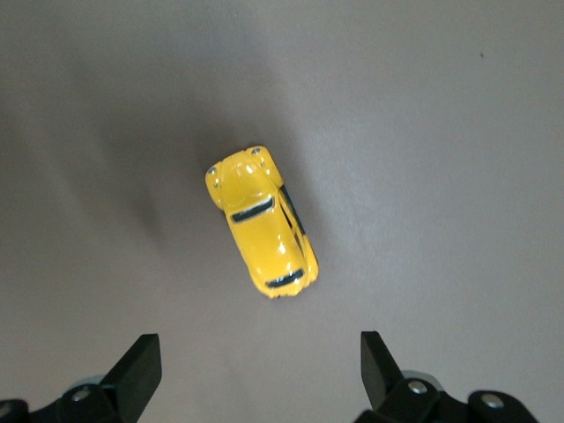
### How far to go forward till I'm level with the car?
About 40 mm.

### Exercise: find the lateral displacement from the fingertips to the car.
Left by 2 mm.

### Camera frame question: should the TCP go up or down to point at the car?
Up.

